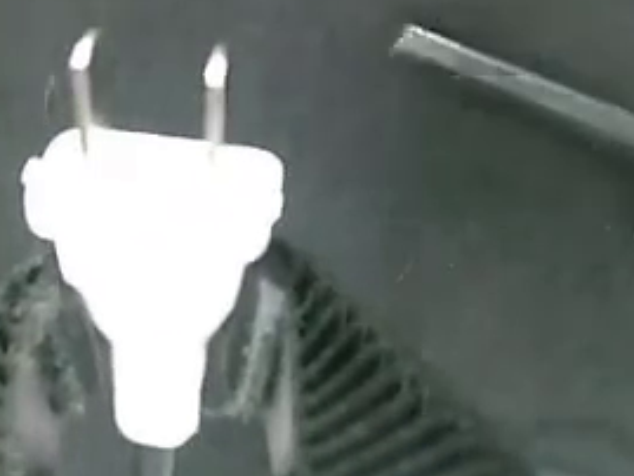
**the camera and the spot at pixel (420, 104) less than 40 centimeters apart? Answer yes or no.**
yes

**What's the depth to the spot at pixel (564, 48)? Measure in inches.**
I'd estimate 7.1 inches.

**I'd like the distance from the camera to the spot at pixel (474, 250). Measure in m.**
0.194 meters.

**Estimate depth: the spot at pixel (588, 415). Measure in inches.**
Its depth is about 8.2 inches.

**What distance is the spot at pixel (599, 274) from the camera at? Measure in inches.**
7.8 inches or so.

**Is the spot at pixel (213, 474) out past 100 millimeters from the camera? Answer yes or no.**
yes

